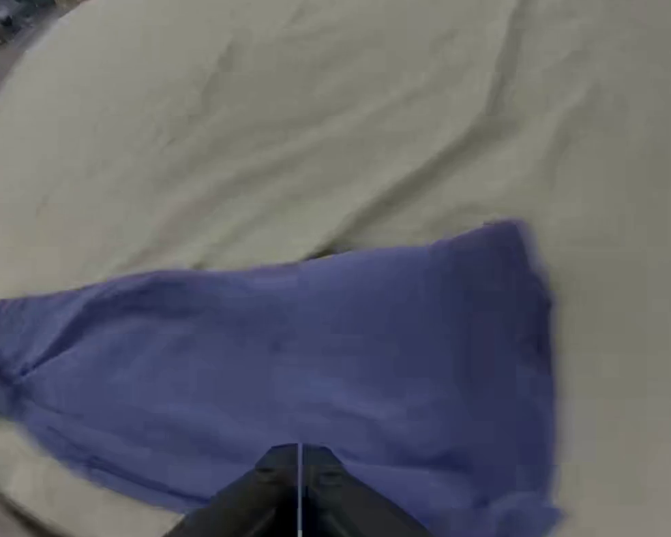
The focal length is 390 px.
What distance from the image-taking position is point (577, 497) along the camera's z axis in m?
0.185

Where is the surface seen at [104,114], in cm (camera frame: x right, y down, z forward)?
(-34.9, -24.4, 49.9)

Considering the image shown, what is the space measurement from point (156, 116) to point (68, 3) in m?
5.644

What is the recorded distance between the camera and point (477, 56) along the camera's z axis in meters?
0.374

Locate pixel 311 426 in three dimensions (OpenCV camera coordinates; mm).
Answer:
(-14, 100, 231)

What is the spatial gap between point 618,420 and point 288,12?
0.622 metres

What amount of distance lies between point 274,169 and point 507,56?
0.286 metres

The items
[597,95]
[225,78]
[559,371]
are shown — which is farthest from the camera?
[225,78]

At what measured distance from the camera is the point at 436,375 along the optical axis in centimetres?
22.6

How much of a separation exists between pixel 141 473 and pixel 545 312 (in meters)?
0.314

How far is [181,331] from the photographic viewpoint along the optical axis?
27.8 cm

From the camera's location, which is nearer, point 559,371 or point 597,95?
point 559,371

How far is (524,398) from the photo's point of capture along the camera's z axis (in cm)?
21.3

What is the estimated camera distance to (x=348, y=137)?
35.1 centimetres

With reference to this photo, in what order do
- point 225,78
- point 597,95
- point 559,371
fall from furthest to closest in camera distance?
point 225,78
point 597,95
point 559,371

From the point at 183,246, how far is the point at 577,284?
0.325 meters

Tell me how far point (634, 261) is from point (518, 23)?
33.6 centimetres

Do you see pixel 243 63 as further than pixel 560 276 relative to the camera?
Yes

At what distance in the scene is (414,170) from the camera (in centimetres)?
31.8

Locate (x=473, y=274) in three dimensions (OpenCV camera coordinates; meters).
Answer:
(0.090, 0.003, 0.243)

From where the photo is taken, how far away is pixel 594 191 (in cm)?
27.6

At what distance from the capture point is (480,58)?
37.1 centimetres
